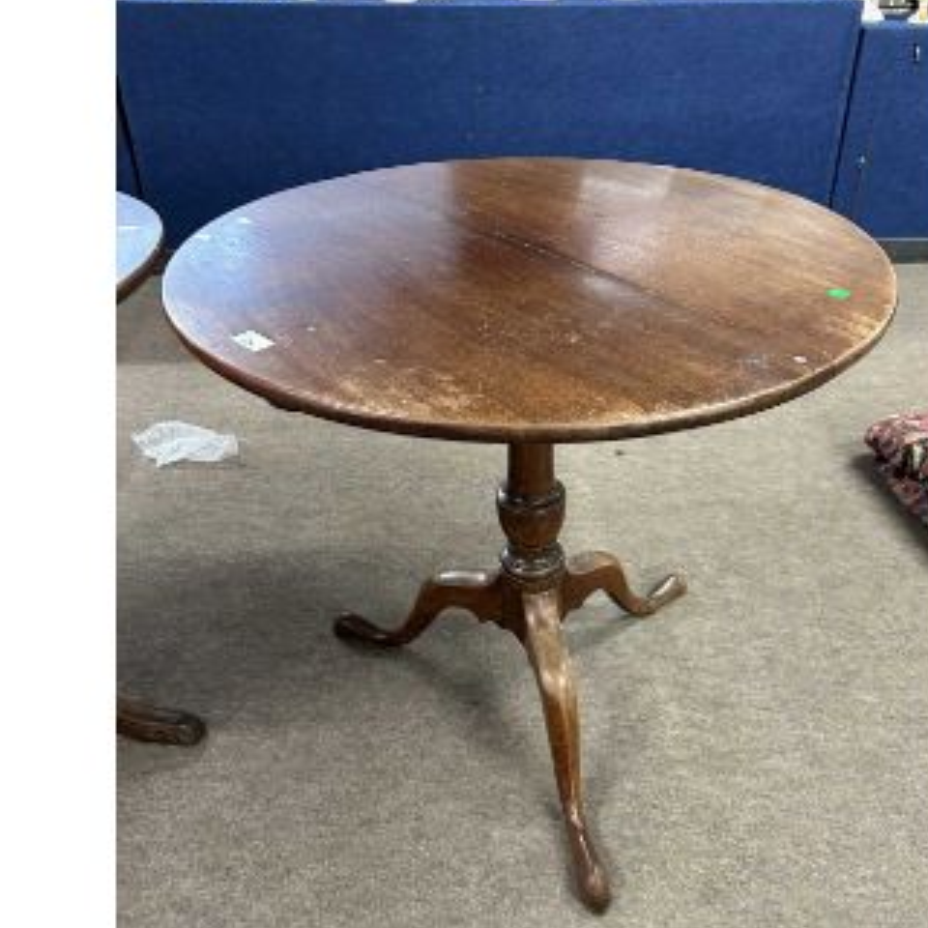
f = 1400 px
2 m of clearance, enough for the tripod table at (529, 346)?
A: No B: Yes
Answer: B
